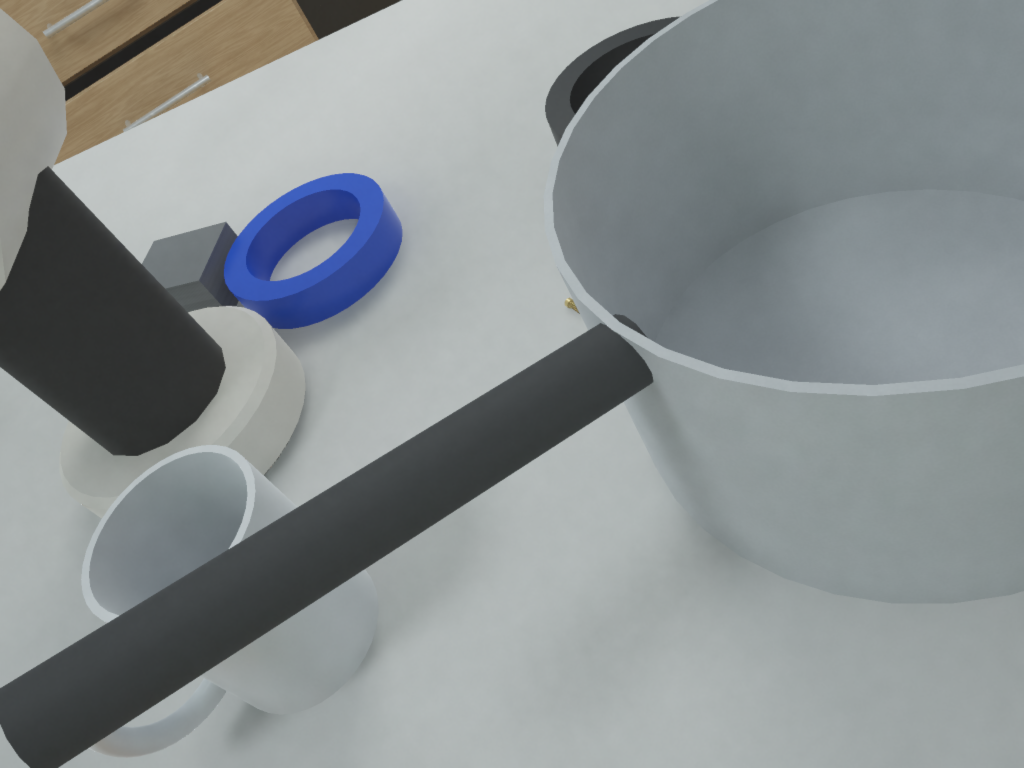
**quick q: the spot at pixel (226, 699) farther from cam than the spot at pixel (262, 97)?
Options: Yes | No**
No

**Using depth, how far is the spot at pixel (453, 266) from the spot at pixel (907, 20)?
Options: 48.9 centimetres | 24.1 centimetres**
24.1 centimetres

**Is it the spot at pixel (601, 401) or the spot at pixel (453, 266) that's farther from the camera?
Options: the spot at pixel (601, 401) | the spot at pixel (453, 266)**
the spot at pixel (453, 266)

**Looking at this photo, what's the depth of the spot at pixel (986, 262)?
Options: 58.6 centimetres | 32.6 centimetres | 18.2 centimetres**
32.6 centimetres

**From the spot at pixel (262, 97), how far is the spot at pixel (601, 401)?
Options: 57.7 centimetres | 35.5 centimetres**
57.7 centimetres

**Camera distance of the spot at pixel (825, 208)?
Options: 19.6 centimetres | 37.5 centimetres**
37.5 centimetres

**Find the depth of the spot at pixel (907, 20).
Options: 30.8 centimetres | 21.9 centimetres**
30.8 centimetres

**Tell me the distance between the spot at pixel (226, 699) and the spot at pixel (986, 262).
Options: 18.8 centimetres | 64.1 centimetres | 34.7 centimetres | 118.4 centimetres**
34.7 centimetres

